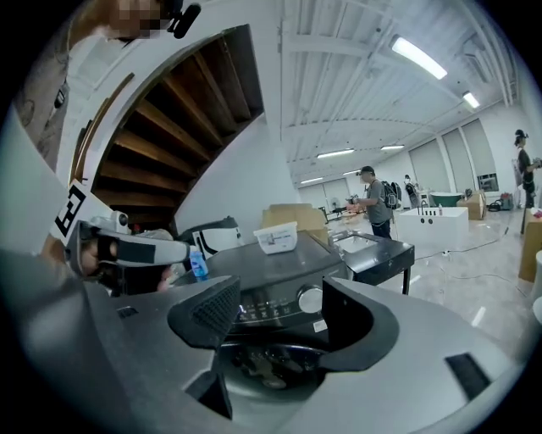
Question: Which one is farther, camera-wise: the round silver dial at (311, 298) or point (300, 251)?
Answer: point (300, 251)

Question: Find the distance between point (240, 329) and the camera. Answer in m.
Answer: 0.257 m

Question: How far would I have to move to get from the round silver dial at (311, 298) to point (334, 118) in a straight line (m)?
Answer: 3.042 m

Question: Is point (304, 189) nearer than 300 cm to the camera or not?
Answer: no

